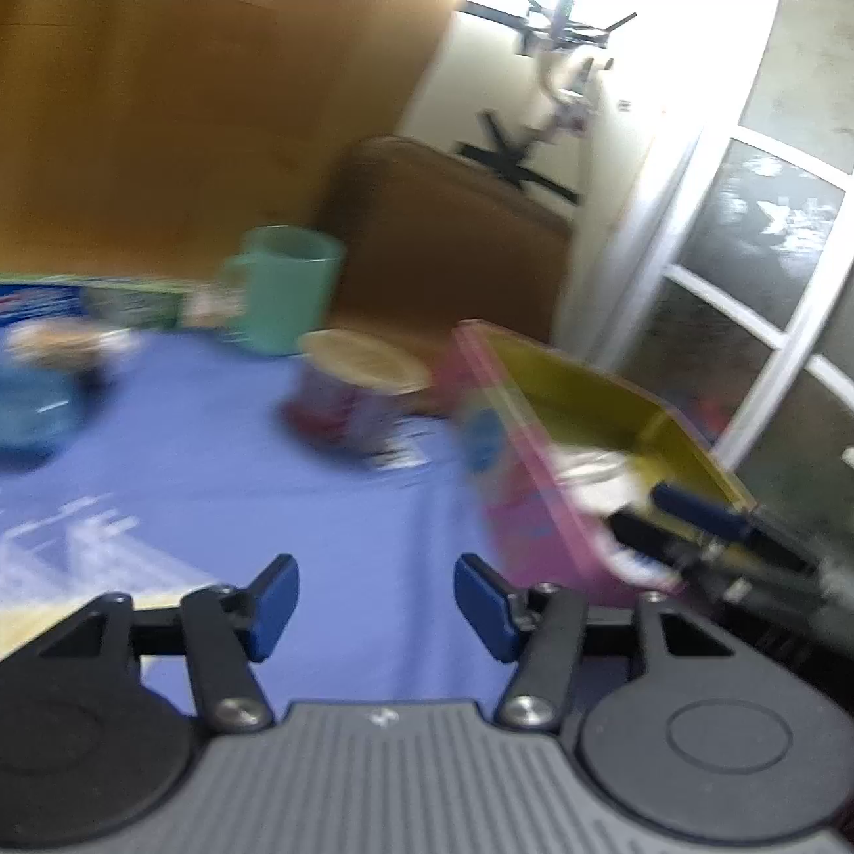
Q1. If the robot shifts sideways to the camera's right, does it go away from or toward the blue cloth at pixel (x=187, y=452)?
(A) toward
(B) away from
A1. (B)

Q2. To move the blue cloth at pixel (x=187, y=452) toward the middle of the image, do I slide it left or right?
(A) right
(B) left
A2. (A)

